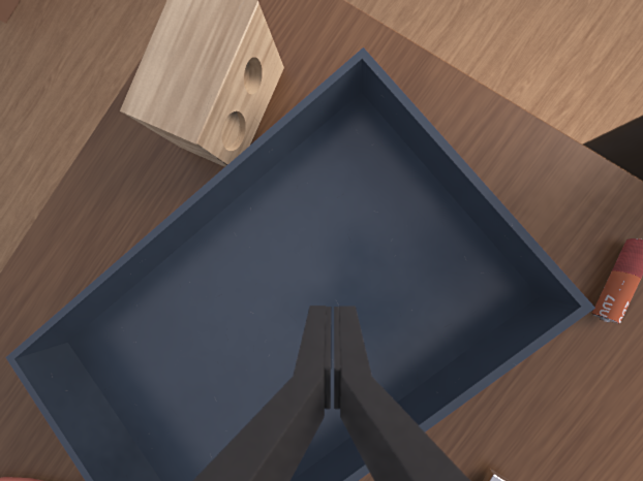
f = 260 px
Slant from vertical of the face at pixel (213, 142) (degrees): 0
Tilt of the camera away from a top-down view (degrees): 8
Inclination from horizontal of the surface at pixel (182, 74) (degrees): 0
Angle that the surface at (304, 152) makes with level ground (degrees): 0
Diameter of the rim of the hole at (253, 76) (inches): 0.7
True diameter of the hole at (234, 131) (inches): 0.8
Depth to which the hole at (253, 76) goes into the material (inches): 0.3
